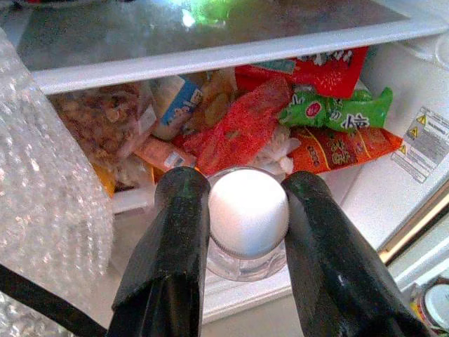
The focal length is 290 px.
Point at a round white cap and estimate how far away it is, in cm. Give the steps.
Location: (248, 203)
Endpoints: (245, 168), (252, 258)
Span in the image = √((252 − 245)² + (258 − 168)²) = 90 px
Physical span ≈ 2.9 cm
Distance from the camera = focal length × physical span / span in the image = 290 × 2.9 / 90 = 9.3 cm
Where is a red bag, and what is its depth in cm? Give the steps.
Location: (223, 147)
Endpoints: (197, 164), (291, 94)
Span in the image = √((291 − 197)² + (164 − 94)²) = 117 px
Physical span ≈ 15.6 cm
Distance from the camera = focal length × physical span / span in the image = 290 × 15.6 / 117 = 38.7 cm
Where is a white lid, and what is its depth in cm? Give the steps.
Location: (437, 296)
Endpoints: (436, 285), (436, 322)
Span in the image = 322 − 285 = 37 px
Physical span ≈ 5.2 cm
Distance from the camera = focal length × physical span / span in the image = 290 × 5.2 / 37 = 40.8 cm
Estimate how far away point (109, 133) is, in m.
0.337
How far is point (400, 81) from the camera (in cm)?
40.0
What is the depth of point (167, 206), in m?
0.075
